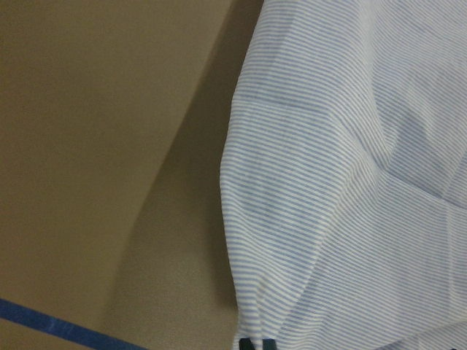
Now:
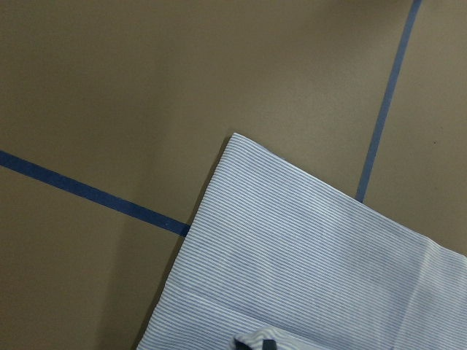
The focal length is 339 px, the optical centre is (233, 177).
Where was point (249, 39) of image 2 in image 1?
out of view
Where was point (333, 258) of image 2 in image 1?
out of view
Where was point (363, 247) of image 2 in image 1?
out of view
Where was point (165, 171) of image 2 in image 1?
out of view
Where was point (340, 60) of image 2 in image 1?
out of view
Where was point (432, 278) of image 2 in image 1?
out of view
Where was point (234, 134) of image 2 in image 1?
out of view
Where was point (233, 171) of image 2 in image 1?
out of view
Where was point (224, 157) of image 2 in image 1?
out of view
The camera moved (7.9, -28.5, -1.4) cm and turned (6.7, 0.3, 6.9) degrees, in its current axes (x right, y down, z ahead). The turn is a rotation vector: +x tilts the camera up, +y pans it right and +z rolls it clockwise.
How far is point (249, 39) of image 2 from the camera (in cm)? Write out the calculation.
In image 1: out of view, so can't triangulate
Depth: about 31.8 cm
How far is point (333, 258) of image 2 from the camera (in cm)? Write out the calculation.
In image 1: out of view, so can't triangulate
Depth: about 31.8 cm
